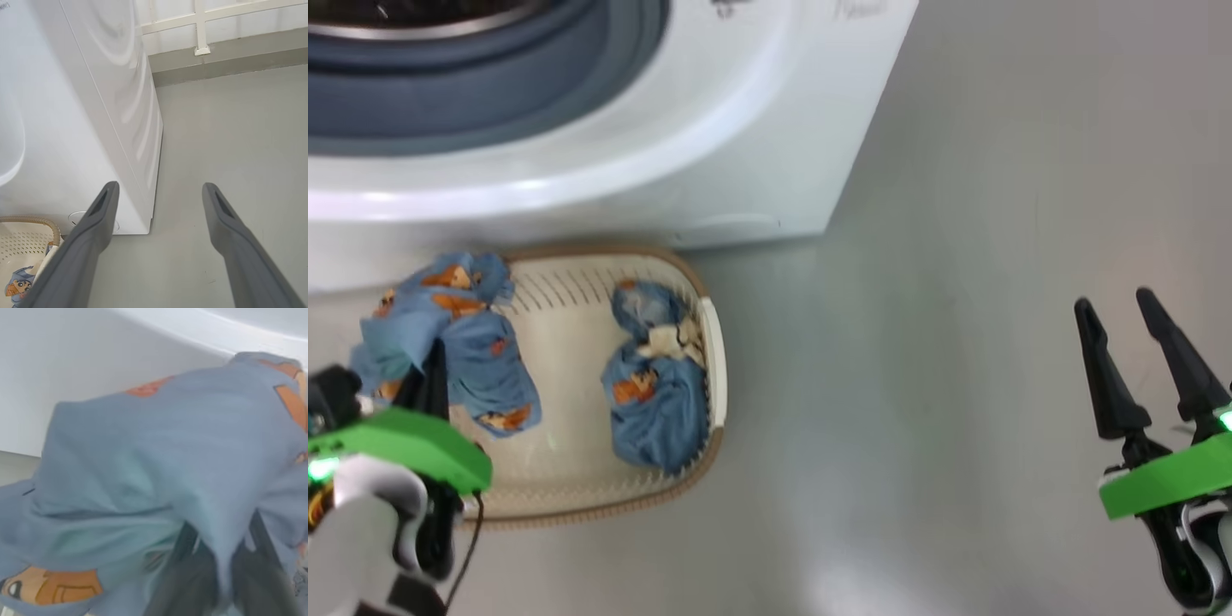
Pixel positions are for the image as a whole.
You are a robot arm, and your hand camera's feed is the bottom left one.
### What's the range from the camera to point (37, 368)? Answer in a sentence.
The camera is separated from point (37, 368) by 23.0 centimetres.

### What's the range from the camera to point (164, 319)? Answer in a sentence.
The camera is separated from point (164, 319) by 17.9 centimetres.

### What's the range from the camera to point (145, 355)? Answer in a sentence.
The camera is separated from point (145, 355) by 19.8 centimetres.

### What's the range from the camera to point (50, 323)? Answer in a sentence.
The camera is separated from point (50, 323) by 19.1 centimetres.

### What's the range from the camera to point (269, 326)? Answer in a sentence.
The camera is separated from point (269, 326) by 17.8 centimetres.

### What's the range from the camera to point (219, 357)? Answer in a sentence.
The camera is separated from point (219, 357) by 18.9 centimetres.

